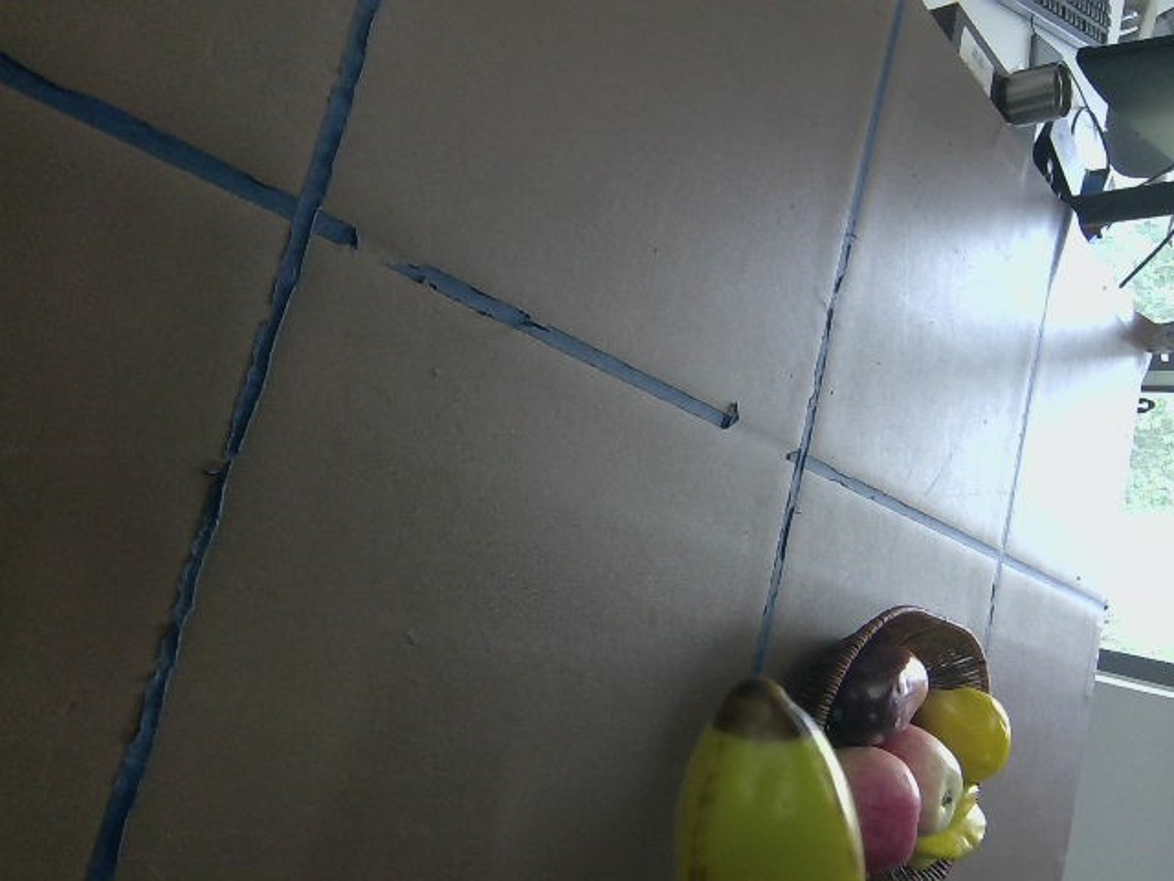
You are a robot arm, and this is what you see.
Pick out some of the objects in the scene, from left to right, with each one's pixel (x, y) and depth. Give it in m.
1. dark purple fruit: [881, 691], 0.602 m
2. red apple: [886, 797], 0.568 m
3. red apple: [938, 775], 0.631 m
4. brown wicker basket: [951, 654], 0.747 m
5. yellow banana: [967, 830], 0.699 m
6. yellow lemon: [974, 725], 0.711 m
7. metal cylinder: [1039, 94], 0.881 m

